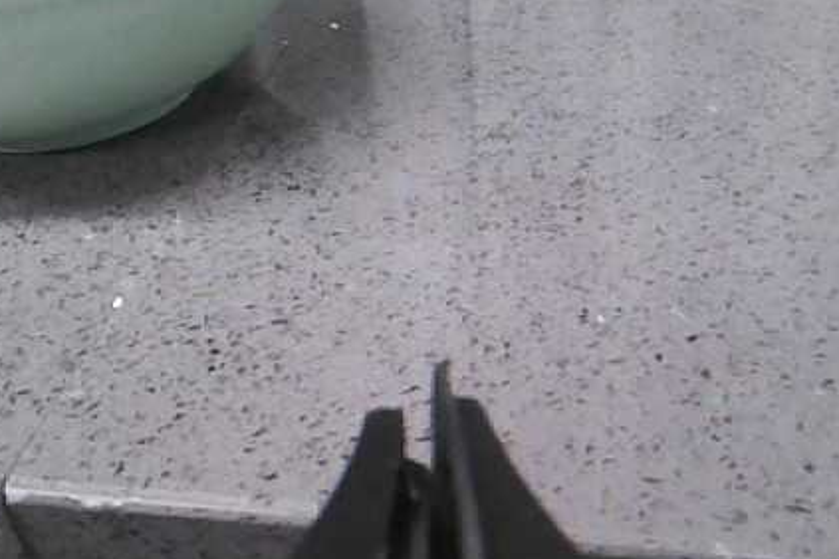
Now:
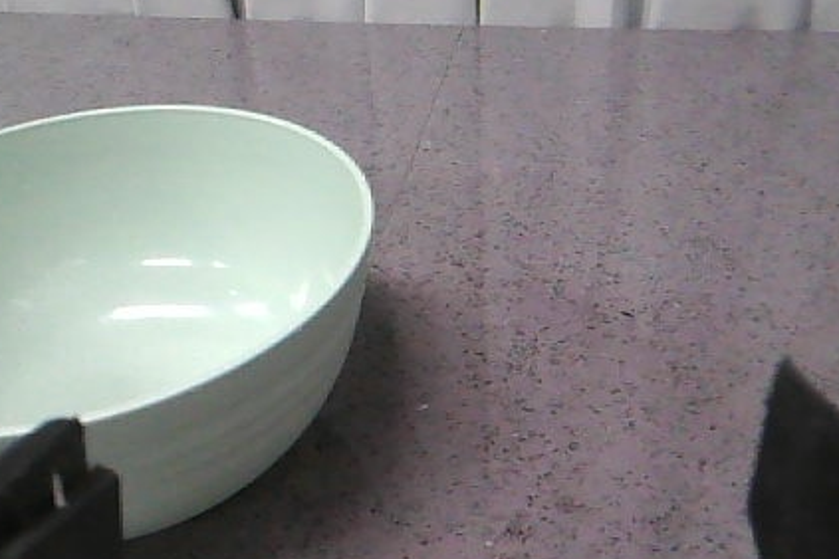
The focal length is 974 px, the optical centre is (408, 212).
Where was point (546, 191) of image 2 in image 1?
out of view
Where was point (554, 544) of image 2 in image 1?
[542, 141]
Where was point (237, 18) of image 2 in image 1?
out of view
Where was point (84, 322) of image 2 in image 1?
out of view
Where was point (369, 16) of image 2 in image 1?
out of view
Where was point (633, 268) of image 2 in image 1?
out of view
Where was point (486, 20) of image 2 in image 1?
out of view
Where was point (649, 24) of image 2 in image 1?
out of view
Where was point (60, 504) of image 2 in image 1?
on the gripper
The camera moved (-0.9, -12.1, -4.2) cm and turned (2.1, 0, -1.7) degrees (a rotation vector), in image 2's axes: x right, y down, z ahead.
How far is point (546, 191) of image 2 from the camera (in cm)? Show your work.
Same point in image 1: out of view, so can't triangulate
Estimated depth ≈ 53.4 cm
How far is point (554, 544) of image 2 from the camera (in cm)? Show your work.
Same point in image 1: (542, 141)
Lens distortion: small
Without the rotation = (542, 141) rotated by (-2.1, 0, 1.7) degrees = (543, 181)
Disparity in y = 181 - 544 = -363 px
Pixels from centre = 181 - 212 = -31 px
Depth = (focal length * move down - pixels from centre * move ahead) / disparity = (974 * (-12.1) - (-31) * (-4.2)) / (-363) = (-11785.4 - 130.2) / (-363) = -11915.6 / (-363) = 32.8 cm
